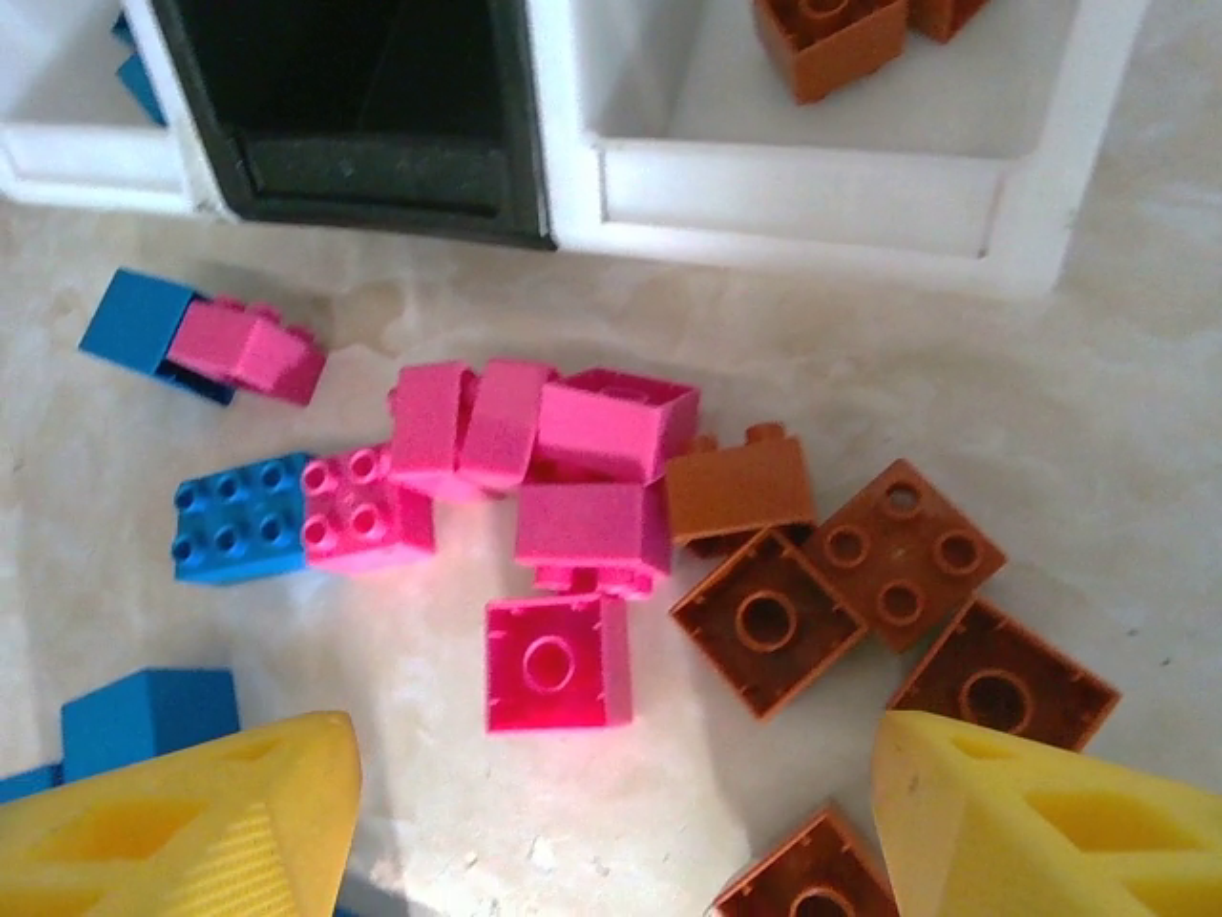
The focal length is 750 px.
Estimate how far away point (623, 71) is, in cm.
19.6
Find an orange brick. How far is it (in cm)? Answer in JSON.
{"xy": [905, 558], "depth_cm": 16.3}
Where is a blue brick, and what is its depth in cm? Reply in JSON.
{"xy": [159, 711], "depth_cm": 20.2}
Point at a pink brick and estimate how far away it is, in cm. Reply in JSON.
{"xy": [558, 650], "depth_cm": 18.1}
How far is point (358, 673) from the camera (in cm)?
22.0
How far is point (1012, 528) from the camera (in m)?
0.176
